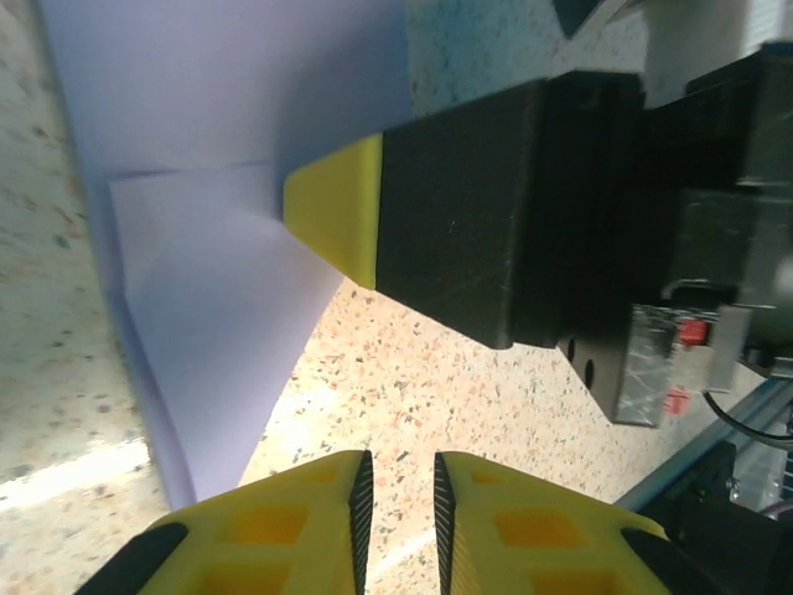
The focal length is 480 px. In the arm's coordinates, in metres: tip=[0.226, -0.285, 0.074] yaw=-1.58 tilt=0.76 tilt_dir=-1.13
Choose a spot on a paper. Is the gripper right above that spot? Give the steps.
Paper: at (177, 86)
Spot straight below the gripper: (263, 385)
Offset right in the picture ≈ -0.019 m
Offset up in the picture ≈ 0.080 m
Picture right, in the arm's axes = (cos(yaw), sin(yaw)) = (cos(-1.58), sin(-1.58)) = (-0.009, -1.000)
Picture up, in the arm's axes = (-sin(yaw), cos(yaw)) = (1.000, -0.009)
Move = offset right · picture right + offset up · picture up = -0.019 · (-0.009, -1.000) + 0.080 · (1.000, -0.009) = (0.080, 0.018) m
Goal = tip + move = (0.226, -0.285) + (0.080, 0.018) = (0.306, -0.267) m
Length of the move = √(0.080² + 0.018²) = 0.082 m
Lined up (within 0.02 m)? 0.082 ≥ 0.02, so no
